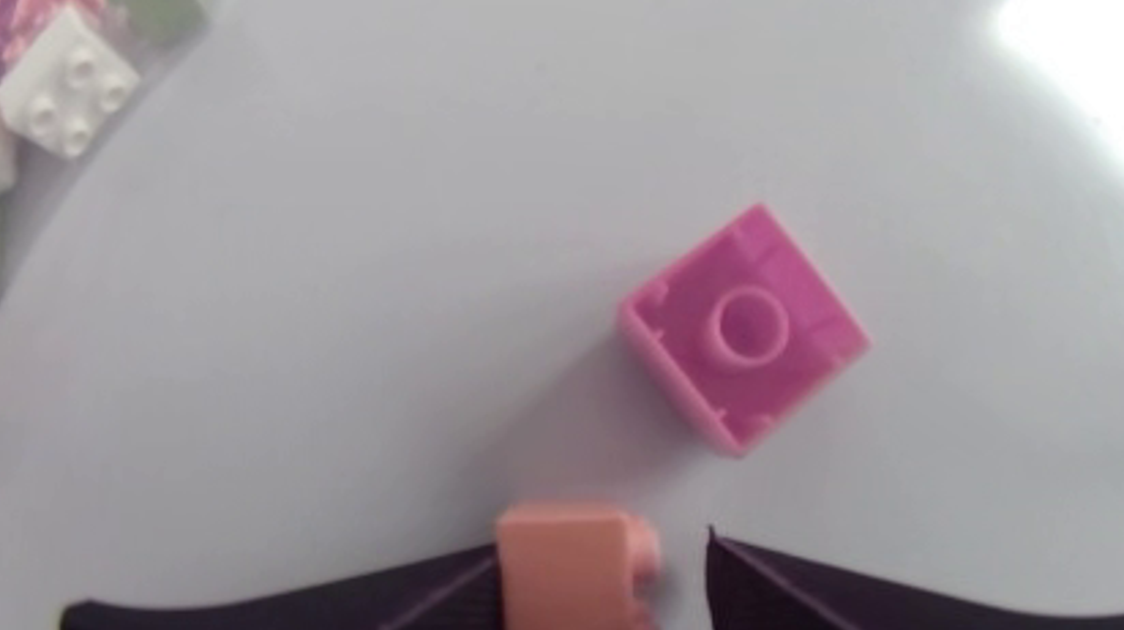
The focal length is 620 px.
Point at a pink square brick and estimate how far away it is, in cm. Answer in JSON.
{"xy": [743, 334], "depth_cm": 10.2}
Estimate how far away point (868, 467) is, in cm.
12.0
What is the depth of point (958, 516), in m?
0.120
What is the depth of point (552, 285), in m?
0.120
